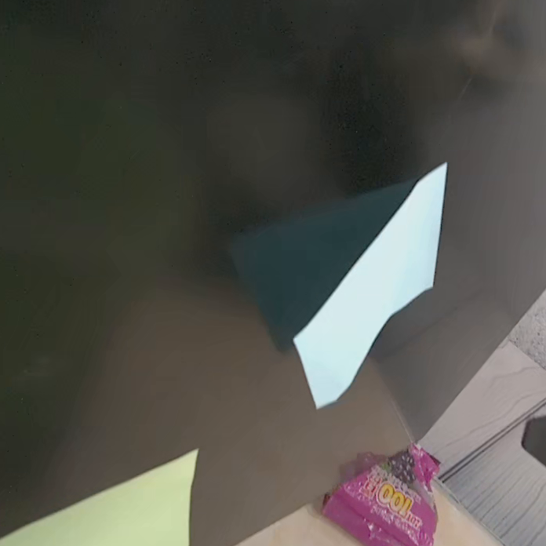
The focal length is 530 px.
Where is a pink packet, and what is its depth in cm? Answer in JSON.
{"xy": [381, 506], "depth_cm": 57.8}
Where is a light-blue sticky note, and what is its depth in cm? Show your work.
Location: (391, 274)
Edges: (308, 380), (441, 211)
Size in pixels = sqrt((441 - 308)^2 + (380 - 211)^2) = 215 px
Actual size: about 7.7 cm
Depth = focal length * actual size / size in pixels = 530 * 7.7 / 215 = 19.0 cm
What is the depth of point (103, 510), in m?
0.187
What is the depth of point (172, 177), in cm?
10.9
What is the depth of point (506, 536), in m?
0.790
